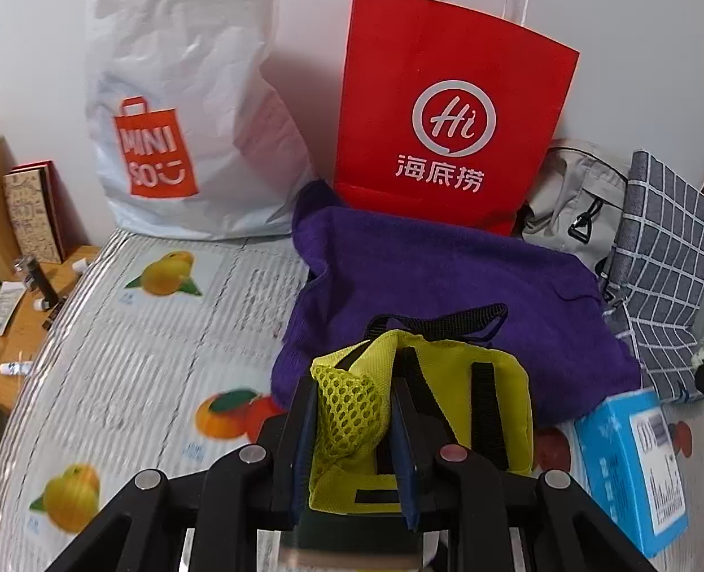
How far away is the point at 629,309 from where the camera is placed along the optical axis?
1.141ft

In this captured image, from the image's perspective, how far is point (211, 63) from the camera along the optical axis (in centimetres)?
20.6

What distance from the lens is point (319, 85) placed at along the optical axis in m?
0.388

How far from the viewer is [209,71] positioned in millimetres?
211

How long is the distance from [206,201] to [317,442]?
271mm

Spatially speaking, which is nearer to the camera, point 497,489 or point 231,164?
point 497,489

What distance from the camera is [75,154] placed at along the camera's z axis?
0.442 meters

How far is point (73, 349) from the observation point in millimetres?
249

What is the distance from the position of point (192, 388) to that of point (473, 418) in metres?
0.221

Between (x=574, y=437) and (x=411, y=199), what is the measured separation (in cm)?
30.8

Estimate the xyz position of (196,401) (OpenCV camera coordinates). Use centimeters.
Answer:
(-12.4, 9.1, 24.6)

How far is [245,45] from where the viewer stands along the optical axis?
8.16 inches

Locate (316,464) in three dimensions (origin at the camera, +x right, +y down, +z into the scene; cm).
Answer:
(-1.1, 5.5, 9.7)

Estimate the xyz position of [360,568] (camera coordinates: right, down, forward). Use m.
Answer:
(0.005, 0.147, 0.136)

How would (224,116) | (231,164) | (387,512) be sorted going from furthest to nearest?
(231,164), (224,116), (387,512)

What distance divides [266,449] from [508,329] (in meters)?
0.314

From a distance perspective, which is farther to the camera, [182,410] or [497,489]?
[182,410]

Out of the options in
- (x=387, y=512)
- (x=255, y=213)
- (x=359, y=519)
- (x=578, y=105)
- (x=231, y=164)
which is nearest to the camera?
(x=387, y=512)

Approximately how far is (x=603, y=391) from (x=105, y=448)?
0.429 m

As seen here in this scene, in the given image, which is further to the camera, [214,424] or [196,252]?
[196,252]

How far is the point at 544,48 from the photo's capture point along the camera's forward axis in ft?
0.775

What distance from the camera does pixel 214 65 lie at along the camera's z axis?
0.683 ft

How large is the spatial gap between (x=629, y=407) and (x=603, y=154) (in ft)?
0.962
